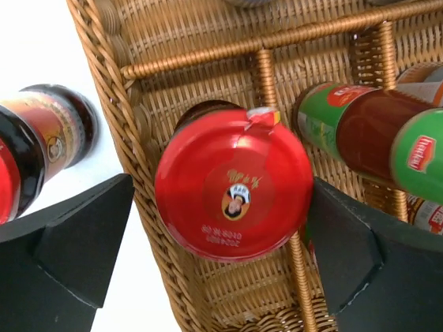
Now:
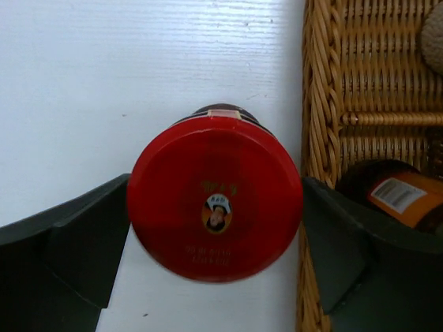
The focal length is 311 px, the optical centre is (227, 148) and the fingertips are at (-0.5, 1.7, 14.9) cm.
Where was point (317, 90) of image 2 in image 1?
[87, 53]
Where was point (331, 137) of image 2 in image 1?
[117, 94]
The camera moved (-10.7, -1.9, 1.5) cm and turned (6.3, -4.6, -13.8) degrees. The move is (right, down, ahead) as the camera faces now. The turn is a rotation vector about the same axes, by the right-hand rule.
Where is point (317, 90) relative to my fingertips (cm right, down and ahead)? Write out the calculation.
In image 1: (87, 53)
Lens distortion: small
With the camera's turn undone = (87, 53) rotated by (-6.3, 4.6, 13.8) degrees = (140, 66)
Shift in x = 140 - 317 = -177 px
Pixels from centre = 140 - 227 = -87 px
Depth = (focal length * move right - pixels from centre * move ahead) / shift = (311 * (-10.7) - (-87) * 1.5) / (-177) = (-3327.7 - (-130.5)) / (-177) = -3197.2 / (-177) = 18.1 cm
Right of the camera = (x - centre x) * depth / focal length = (317 - 227) * 18.1 / 311 = 5.2 cm
Down from the camera = (y - centre y) * depth / focal length = (90 - 148) * 18.1 / 311 = -3.4 cm
Offset = (right, down, depth) - fingertips = (5.2, -3.4, 18.1) - (-0.5, 1.7, 14.9) = (5.7, -5.1, 3.2) cm
Is that point where the fingertips would close? no
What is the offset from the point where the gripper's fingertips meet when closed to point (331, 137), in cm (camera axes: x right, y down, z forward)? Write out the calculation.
In image 1: (117, 94)
Lens distortion: small
With the camera's turn undone = (117, 94) rotated by (-6.3, 4.6, 13.8) degrees = (157, 109)
Shift in x = 157 - 331 = -174 px
Pixels from centre = 157 - 227 = -70 px
Depth = (focal length * move right - pixels from centre * move ahead) / shift = (311 * (-10.7) - (-70) * 1.5) / (-174) = (-3327.7 - (-105)) / (-174) = -3222.7 / (-174) = 18.5 cm
Right of the camera = (x - centre x) * depth / focal length = (331 - 227) * 18.5 / 311 = 6.2 cm
Down from the camera = (y - centre y) * depth / focal length = (137 - 148) * 18.5 / 311 = -0.7 cm
Offset = (right, down, depth) - fingertips = (6.2, -0.7, 18.5) - (-0.5, 1.7, 14.9) = (6.7, -2.4, 3.6) cm
Is that point where the fingertips would close? no
